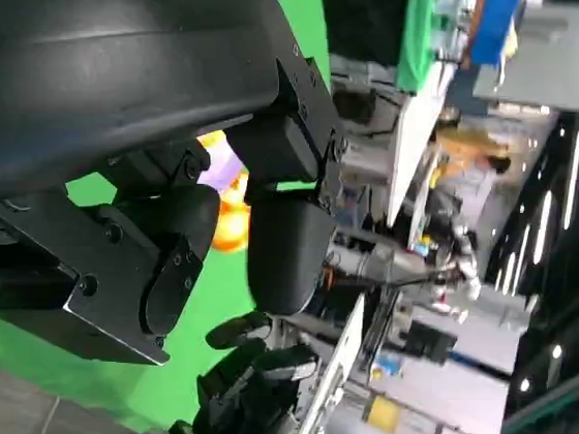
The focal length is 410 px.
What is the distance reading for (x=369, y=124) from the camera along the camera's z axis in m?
2.864

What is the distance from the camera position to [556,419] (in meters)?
3.237

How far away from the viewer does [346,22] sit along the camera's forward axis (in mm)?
988

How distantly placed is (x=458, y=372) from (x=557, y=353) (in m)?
1.261

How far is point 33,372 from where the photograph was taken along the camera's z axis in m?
0.325

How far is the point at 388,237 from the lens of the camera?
10.220 feet

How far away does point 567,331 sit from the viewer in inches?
136.51

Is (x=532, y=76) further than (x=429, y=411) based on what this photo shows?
No

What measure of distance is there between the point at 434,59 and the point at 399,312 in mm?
2271

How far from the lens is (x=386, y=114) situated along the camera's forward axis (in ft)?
9.969

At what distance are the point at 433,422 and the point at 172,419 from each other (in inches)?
104.81

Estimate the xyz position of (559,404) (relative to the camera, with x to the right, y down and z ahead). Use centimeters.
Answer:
(210.9, 147.1, 316.2)

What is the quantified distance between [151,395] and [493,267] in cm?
495.4

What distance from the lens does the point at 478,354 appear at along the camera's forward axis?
9.315 ft

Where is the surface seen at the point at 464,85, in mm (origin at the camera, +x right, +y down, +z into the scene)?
(715, -541, 1655)

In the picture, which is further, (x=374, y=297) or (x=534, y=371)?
(x=534, y=371)

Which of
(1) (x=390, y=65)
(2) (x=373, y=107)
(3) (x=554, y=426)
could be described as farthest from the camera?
(3) (x=554, y=426)

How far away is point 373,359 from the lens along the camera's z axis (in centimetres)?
275.7

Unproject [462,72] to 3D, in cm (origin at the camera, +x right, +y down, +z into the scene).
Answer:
(68.5, -57.3, 160.1)

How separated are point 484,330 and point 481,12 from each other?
8.164ft

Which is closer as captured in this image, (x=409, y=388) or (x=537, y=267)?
(x=409, y=388)

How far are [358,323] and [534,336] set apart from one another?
2.833 m

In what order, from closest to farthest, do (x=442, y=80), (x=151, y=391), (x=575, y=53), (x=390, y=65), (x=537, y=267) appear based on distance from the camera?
1. (x=151, y=391)
2. (x=390, y=65)
3. (x=575, y=53)
4. (x=442, y=80)
5. (x=537, y=267)
